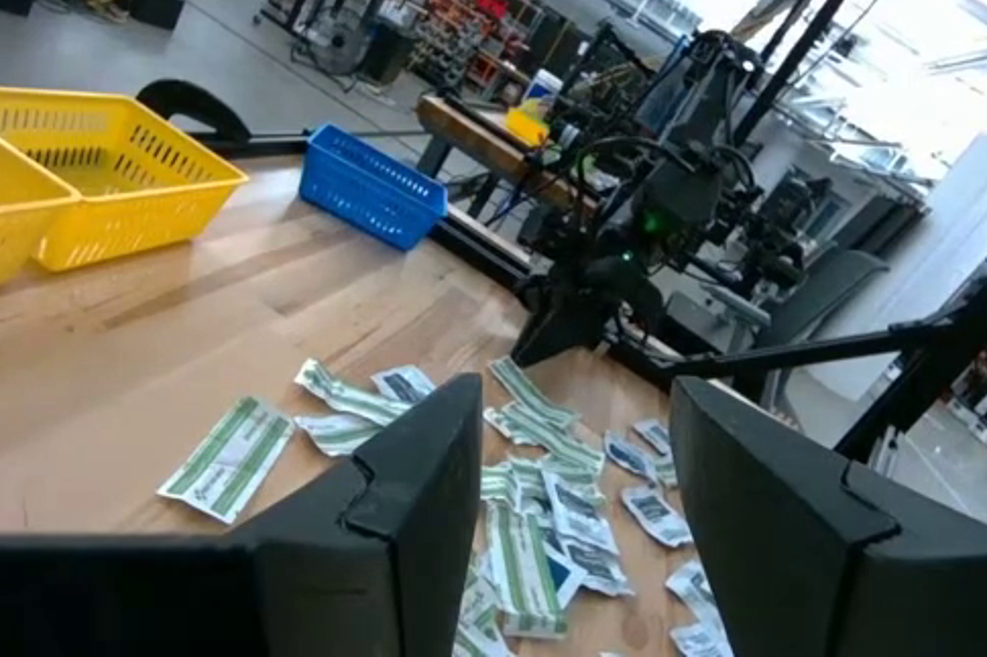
Operator: When pixel columns are numbered from the right, which object has the smaller column index, the pale green-striped strip packet at <220, 474> or the white packet at <660, 517>?
Robot: the white packet
Operator: If this photo were printed on thin paper and viewed from the printed side, on which side would the white packet at <660, 517> be: right or left?
Robot: right
Operator: In a depth visualization where nearer surfaces are drawn brighter, which would appear brighter, the pale green-striped strip packet at <220, 474> or the white packet at <660, 517>?
Robot: the pale green-striped strip packet
Operator: Pulled directly away from the camera, would the pale green-striped strip packet at <220, 474> lead the way ahead of the white packet at <660, 517>?
Robot: no
